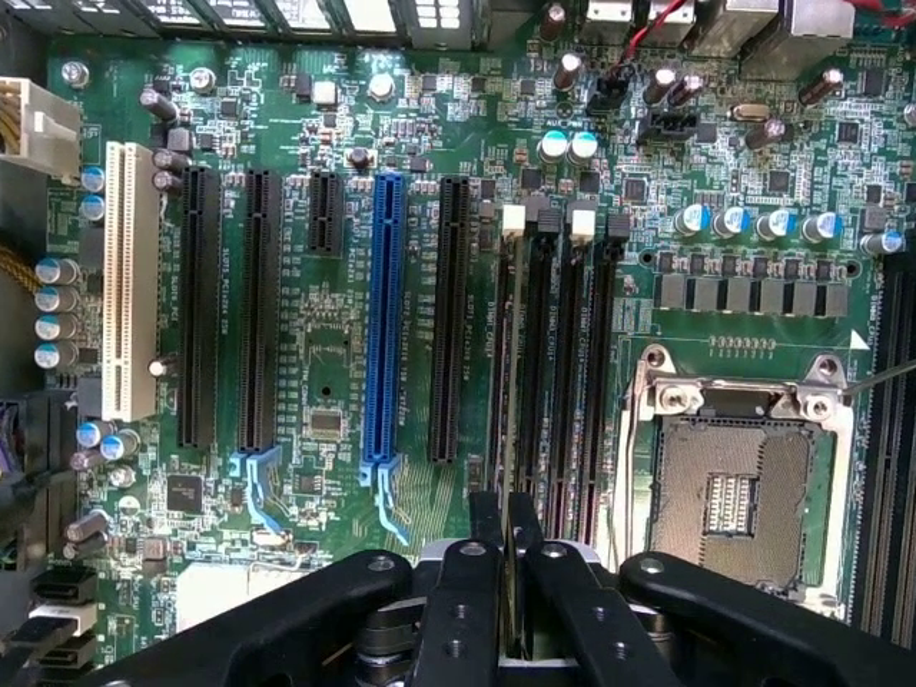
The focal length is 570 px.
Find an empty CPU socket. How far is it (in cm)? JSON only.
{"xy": [739, 495], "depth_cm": 18.4}
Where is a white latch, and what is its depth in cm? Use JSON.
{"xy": [513, 218], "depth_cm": 16.4}
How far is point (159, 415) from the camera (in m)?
0.189
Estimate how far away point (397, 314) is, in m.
0.179
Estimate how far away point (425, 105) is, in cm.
18.2
